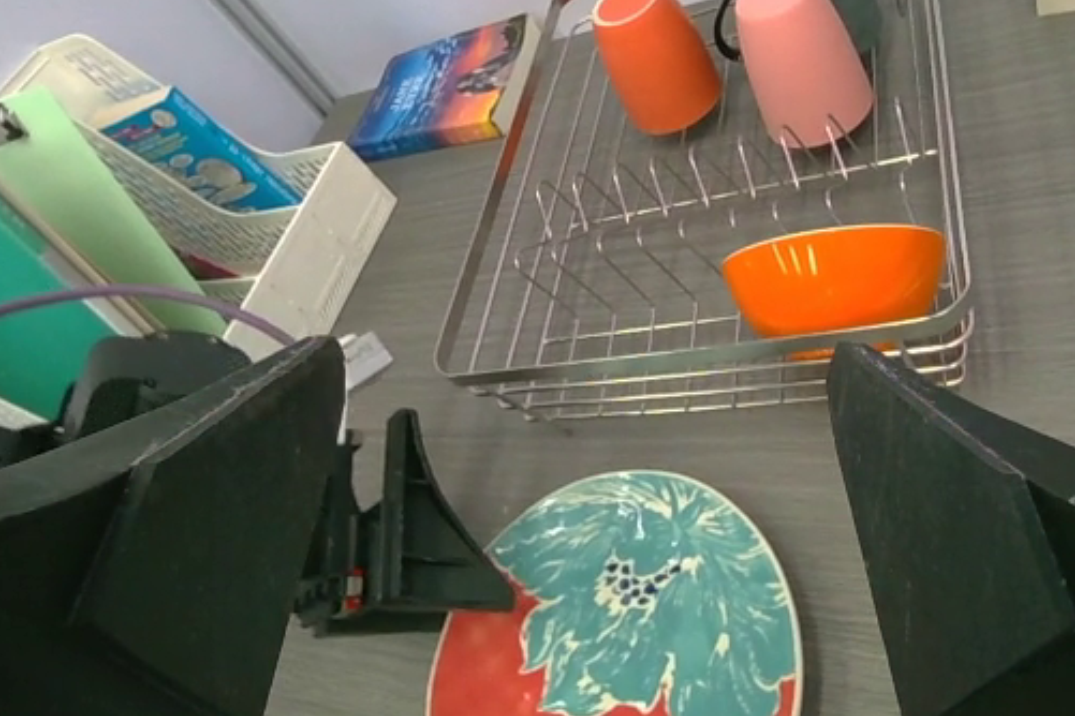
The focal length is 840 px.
The camera is separated from the dish rack at (591, 303) by 638 millimeters.
The estimated width of the bowl is 51 millimeters.
Looking through the camera, the bowl is about 405 millimeters away.
Looking through the camera, the pink handleless cup is about 551 millimeters away.
The physical length of the bowl comes to roughly 105 millimeters.
The z-distance from the camera to the plate is 443 millimeters.
